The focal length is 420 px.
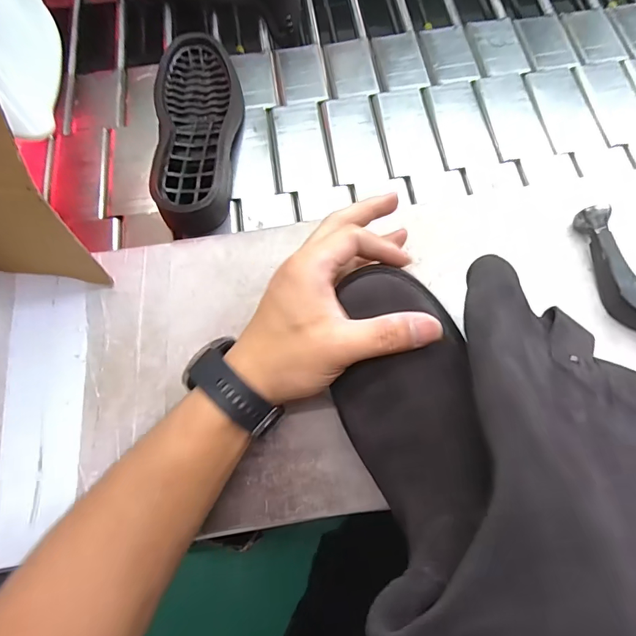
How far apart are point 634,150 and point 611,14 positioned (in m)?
0.22

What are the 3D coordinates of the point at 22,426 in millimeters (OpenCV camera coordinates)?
(-227, 83, 321)

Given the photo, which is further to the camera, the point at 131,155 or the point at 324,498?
the point at 131,155

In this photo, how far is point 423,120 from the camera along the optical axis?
1.633 feet

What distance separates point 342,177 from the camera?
0.47 metres

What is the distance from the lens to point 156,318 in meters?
0.35

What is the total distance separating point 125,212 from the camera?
1.494 ft

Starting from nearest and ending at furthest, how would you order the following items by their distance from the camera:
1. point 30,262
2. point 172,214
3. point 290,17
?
point 30,262 → point 172,214 → point 290,17

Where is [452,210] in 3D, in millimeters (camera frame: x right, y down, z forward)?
(144, -116, 448)

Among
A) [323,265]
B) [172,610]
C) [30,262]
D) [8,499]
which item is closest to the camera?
[323,265]

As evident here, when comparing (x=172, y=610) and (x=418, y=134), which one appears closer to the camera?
(x=418, y=134)

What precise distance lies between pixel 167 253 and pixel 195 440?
19.6 centimetres

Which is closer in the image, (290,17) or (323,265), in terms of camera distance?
(323,265)

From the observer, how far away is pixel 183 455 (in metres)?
0.24

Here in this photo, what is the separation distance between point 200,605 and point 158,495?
975 mm

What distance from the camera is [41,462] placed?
31.5 cm

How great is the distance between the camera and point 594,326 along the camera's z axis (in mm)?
350

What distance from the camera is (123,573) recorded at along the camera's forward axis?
22.2cm

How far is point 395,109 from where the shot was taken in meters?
0.50

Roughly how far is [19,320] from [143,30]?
2.469 ft

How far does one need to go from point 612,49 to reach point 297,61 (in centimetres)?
40.2

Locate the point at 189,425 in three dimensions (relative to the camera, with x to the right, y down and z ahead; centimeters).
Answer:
(-7.5, 6.3, 24.4)

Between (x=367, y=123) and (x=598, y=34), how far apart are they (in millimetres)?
335
